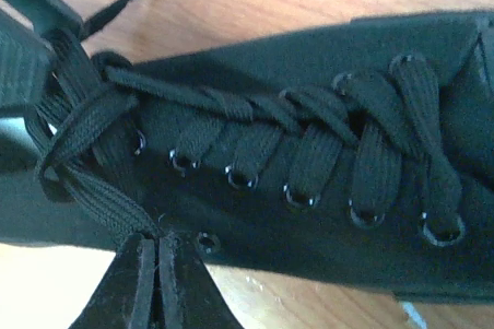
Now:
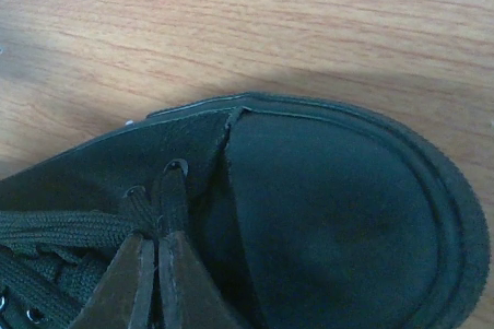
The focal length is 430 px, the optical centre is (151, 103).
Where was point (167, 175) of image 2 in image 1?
[407, 62]
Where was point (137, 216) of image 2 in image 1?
[380, 91]
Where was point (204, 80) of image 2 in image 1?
[392, 6]
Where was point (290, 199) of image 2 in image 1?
out of view
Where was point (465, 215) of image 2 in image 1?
out of view
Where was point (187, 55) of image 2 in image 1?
out of view
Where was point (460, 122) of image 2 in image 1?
out of view
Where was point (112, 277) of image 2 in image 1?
on the gripper
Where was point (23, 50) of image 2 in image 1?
out of view
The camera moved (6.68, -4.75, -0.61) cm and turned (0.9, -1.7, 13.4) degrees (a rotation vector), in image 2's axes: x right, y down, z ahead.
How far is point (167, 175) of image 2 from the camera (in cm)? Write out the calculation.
Same point in image 1: (407, 62)
Lens distortion: small
Without the rotation = (407, 62) rotated by (-0.9, 1.7, -13.4) degrees = (408, 8)
Parallax in x = 408 - 167 = 241 px
Pixels from centre = 408 - 151 = 257 px
Depth = (focal length × move right - pixels from centre × move ahead) / parallax = (430 × 6.68 - 257 × (-0.61)) / 241 = (2872.4 - (-156.77)) / 241 = 3029.17 / 241 = 12.6 cm
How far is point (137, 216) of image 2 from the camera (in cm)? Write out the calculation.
Same point in image 1: (380, 91)
Lens distortion: small
Without the rotation = (380, 91) rotated by (-0.9, 1.7, -13.4) degrees = (388, 43)
Parallax in x = 388 - 137 = 251 px
Pixels from centre = 388 - 151 = 237 px
Depth = (focal length × move right - pixels from centre × move ahead) / parallax = (430 × 6.68 - 237 × (-0.61)) / 251 = (2872.4 - (-144.57)) / 251 = 3016.97 / 251 = 12.0 cm
